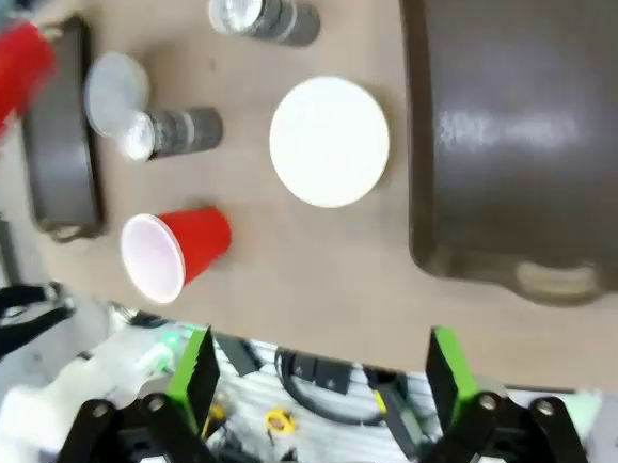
The distance from the camera to the spot at pixel (100, 175) is 57.3 centimeters.
The distance from the camera to the spot at pixel (114, 206) is 57.5 centimeters.
Between the spot at pixel (197, 125) and the spot at pixel (33, 367), the greater distance from the camera belongs to the spot at pixel (33, 367).
In this image, the depth of the spot at pixel (531, 192) is roughly 30.8 centimeters.
